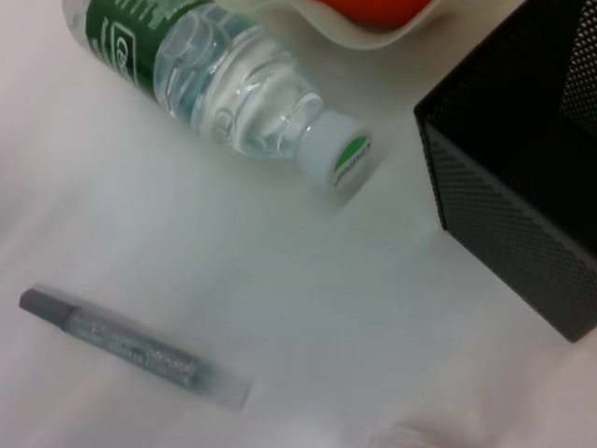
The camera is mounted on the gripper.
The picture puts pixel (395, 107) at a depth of twenty-eight centimetres.
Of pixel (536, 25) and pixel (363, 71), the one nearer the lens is pixel (536, 25).
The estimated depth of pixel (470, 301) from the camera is twenty-four centimetres.
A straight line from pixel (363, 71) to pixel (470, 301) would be thirteen centimetres long.
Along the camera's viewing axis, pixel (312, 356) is twenty-five centimetres out.
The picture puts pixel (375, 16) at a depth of twenty-six centimetres.
